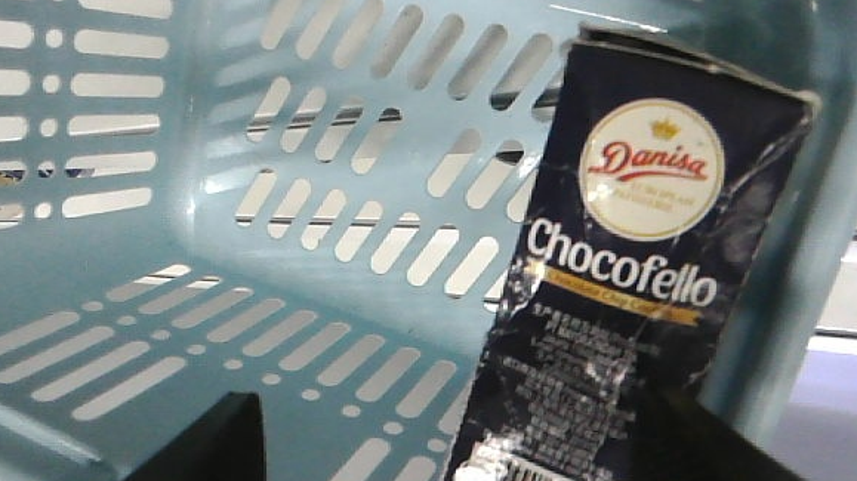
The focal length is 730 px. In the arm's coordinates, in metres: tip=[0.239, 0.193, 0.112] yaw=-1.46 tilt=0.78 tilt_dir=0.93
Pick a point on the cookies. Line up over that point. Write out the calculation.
Cookies: at (622, 358)
Going straight down, the gripper lands at: (507, 432)
Offset right in the image ≈ 0.022 m
Offset up in the image ≈ 0.014 m
Image right, in the arm's axes = (cos(yaw), sin(yaw)) = (cos(-1.46), sin(-1.46)) = (0.111, -0.994)
Image up, in the arm's axes = (-sin(yaw), cos(yaw)) = (0.994, 0.111)
Move = offset right * image right + offset up * image up = 0.022 * (0.111, -0.994) + 0.014 * (0.994, 0.111) = (0.016, -0.020) m
Target = tip + move = (0.239, 0.193) + (0.016, -0.020) = (0.255, 0.173) m
Length of the move = sqrt(0.016^2 + (-0.020)^2) = 0.026 m
Lined up before moving (within 0.02 m)? 0.026 >= 0.02, so no
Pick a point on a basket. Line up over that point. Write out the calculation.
Basket: at (194, 301)
Going straight down, the gripper lands at: (507, 432)
Offset right in the image ≈ -0.193 m
Offset up in the image ≈ 0.036 m
Image right, in the arm's axes = (cos(yaw), sin(yaw)) = (cos(-1.46), sin(-1.46)) = (0.111, -0.994)
Image up, in the arm's axes = (-sin(yaw), cos(yaw)) = (0.994, 0.111)
Move = offset right * image right + offset up * image up = -0.193 * (0.111, -0.994) + 0.036 * (0.994, 0.111) = (0.014, 0.196) m
Target = tip + move = (0.239, 0.193) + (0.014, 0.196) = (0.253, 0.389) m
Length of the move = sqrt(0.014^2 + 0.196^2) = 0.196 m
Lined up before moving (within 0.02 m)? 0.196 >= 0.02, so no
